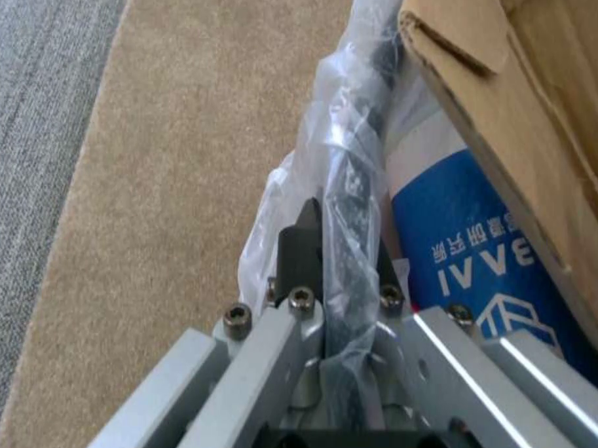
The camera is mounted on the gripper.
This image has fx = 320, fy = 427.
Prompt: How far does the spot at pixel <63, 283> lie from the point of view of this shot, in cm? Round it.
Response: 36 cm

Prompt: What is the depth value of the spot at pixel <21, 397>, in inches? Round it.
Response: 12 in

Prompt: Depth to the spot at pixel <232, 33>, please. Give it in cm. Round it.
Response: 55 cm

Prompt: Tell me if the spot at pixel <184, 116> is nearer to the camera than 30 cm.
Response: No

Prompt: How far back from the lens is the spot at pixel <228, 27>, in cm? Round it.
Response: 56 cm

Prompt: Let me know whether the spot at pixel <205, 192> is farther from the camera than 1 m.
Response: No

